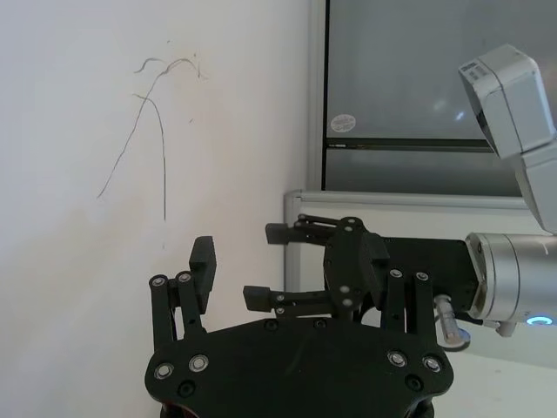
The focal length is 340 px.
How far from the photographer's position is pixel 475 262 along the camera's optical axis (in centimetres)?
21.5

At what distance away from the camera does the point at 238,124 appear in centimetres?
49.1

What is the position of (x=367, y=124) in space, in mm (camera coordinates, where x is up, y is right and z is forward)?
(260, 271, 1033)

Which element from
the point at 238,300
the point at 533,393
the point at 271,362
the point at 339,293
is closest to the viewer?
the point at 271,362

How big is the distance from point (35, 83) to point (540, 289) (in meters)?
0.31

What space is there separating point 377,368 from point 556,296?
0.499 ft

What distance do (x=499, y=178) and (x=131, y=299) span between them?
105.2 cm

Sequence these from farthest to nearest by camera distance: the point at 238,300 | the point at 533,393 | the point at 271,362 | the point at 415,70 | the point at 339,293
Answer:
the point at 415,70 → the point at 533,393 → the point at 238,300 → the point at 339,293 → the point at 271,362

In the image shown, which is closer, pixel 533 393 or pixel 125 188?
pixel 125 188

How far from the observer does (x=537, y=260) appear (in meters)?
0.20

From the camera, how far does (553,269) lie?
19.5 cm

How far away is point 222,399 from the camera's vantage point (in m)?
0.10

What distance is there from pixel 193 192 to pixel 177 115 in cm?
8.6

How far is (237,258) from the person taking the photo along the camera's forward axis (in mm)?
519

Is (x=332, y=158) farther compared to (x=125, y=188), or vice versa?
(x=332, y=158)

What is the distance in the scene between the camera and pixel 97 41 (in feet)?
0.74

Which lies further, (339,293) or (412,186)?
(412,186)

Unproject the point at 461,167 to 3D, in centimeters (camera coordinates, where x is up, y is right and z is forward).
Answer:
(12.6, 54.2, 100.4)

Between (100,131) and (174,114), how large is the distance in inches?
3.94

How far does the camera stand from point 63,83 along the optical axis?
0.670 ft

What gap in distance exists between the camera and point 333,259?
0.22 m

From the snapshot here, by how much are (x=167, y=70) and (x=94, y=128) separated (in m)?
0.10

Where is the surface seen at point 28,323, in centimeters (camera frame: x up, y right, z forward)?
(-6.6, -14.5, 19.6)
